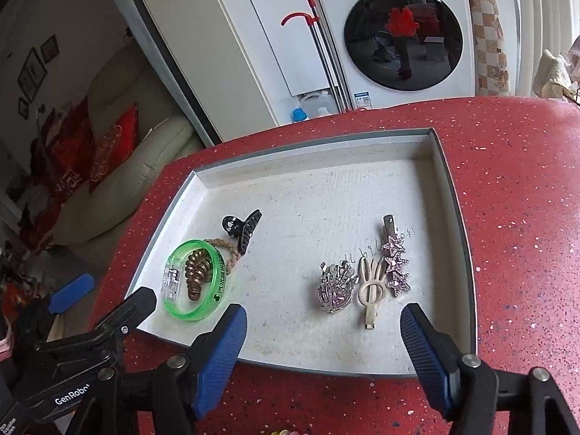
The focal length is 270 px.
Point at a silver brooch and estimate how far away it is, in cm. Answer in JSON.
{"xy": [337, 279], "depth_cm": 18.1}
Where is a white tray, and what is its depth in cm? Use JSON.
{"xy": [323, 198], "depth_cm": 24.6}
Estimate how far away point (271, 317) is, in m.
0.19
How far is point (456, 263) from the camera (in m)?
0.16
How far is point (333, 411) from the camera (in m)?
0.14
